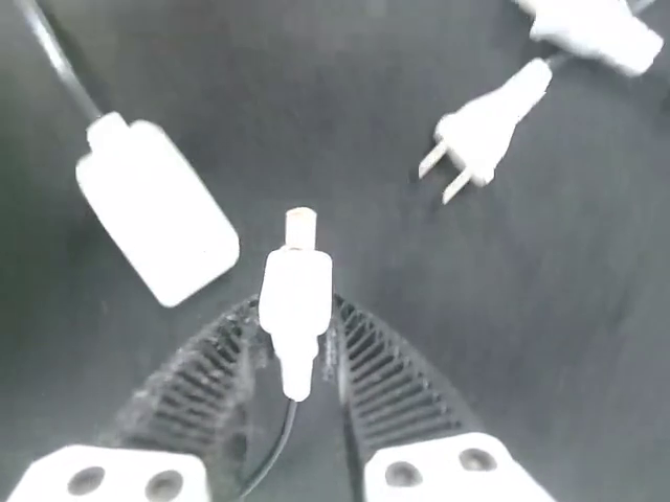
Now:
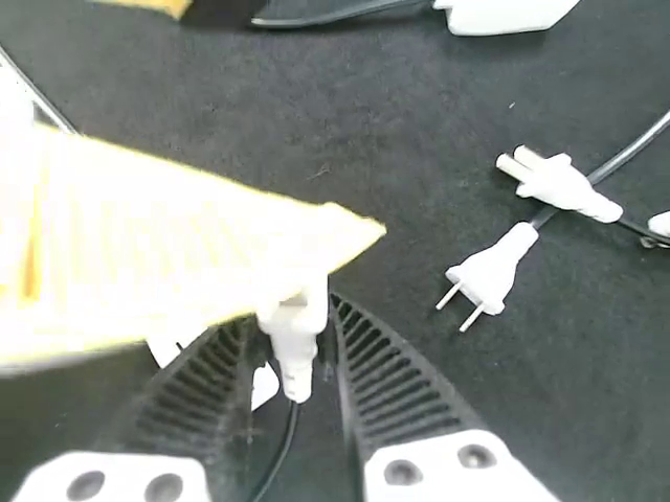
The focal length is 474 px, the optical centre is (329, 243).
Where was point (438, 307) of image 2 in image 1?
[420, 176]
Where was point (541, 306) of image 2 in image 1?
[540, 174]
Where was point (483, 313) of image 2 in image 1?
[469, 183]
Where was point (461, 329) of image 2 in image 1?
[443, 201]
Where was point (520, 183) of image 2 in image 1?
[534, 18]
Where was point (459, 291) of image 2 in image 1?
[444, 155]
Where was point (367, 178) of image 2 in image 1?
[344, 9]
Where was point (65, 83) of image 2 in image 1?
out of view
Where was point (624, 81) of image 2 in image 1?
out of view
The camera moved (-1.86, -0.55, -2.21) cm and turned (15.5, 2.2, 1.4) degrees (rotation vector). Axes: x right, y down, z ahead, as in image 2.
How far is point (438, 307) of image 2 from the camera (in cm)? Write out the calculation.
Same point in image 1: (420, 176)
Lens distortion: small
Without the rotation = (420, 176) rotated by (-15.5, -2.2, -1.4) degrees = (401, 303)
Disparity in x = 401 - 438 = -37 px
Pixels from centre = 401 - 329 = 72 px
Depth = (focal length · move right - pixels from centre · move ahead) / disparity = (474 · (-1.86) - 72 · (-2.21)) / (-37) = (-881.64 - (-159.12)) / (-37) = -722.52 / (-37) = 19.5 cm
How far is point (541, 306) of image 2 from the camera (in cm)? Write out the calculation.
Same point in image 1: (540, 174)
Lens distortion: small
Without the rotation = (540, 174) rotated by (-15.5, -2.2, -1.4) degrees = (518, 298)
Disparity in x = 518 - 541 = -23 px
Pixels from centre = 518 - 329 = 189 px
Depth = (focal length · move right - pixels from centre · move ahead) / disparity = (474 · (-1.86) - 189 · (-2.21)) / (-23) = (-881.64 - (-417.69)) / (-23) = -463.95 / (-23) = 20.2 cm
